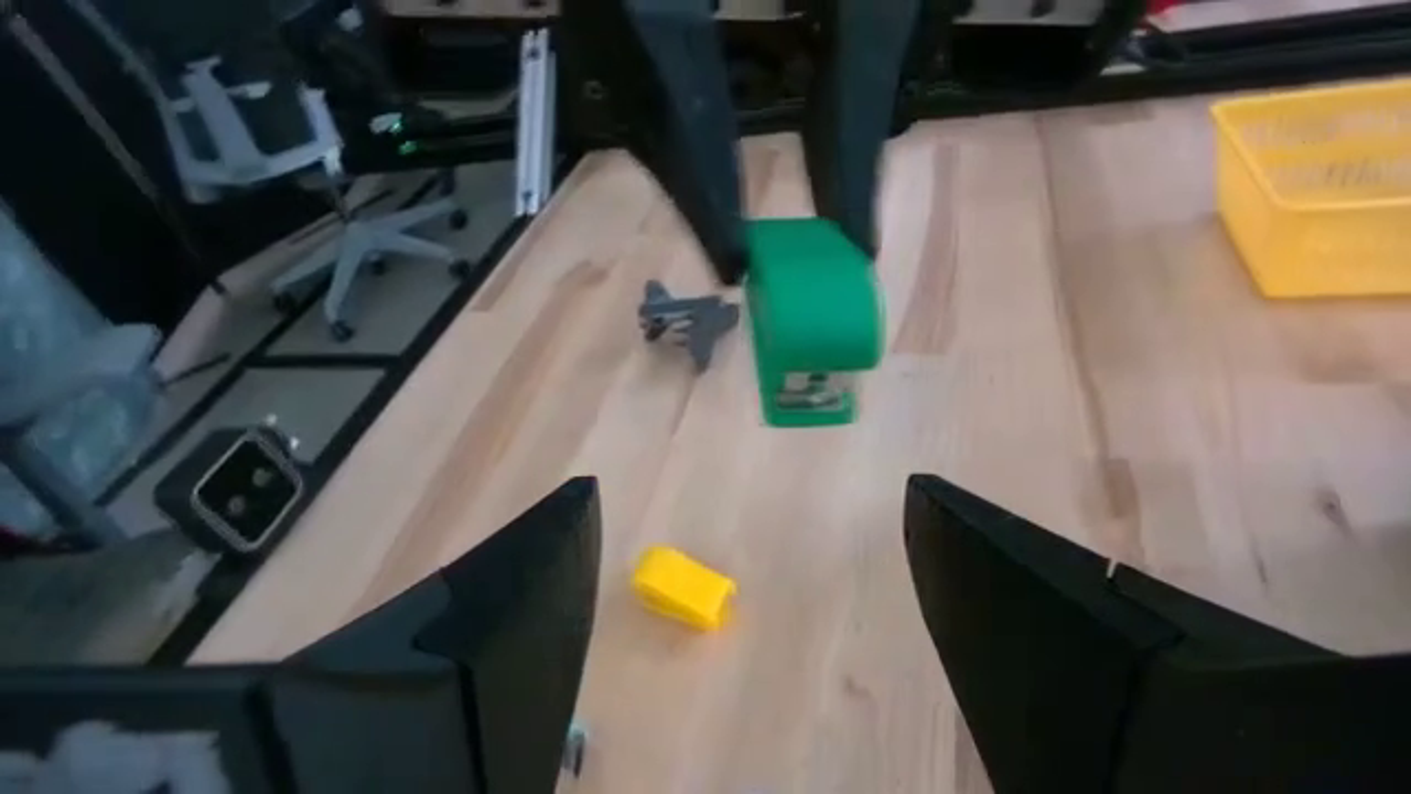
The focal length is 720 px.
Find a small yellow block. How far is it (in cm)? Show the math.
Pixel: (684, 592)
Edges: (637, 566), (726, 610)
Span in pixels = sqrt((726 - 637)**2 + (610 - 566)**2) = 99 px
Physical span ~ 3.7 cm
Distance from the camera = focal length * physical span / span in pixels = 720 * 3.7 / 99 = 26.9 cm
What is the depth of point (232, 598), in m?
0.331
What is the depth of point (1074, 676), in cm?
7.1
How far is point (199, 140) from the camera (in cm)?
188.5
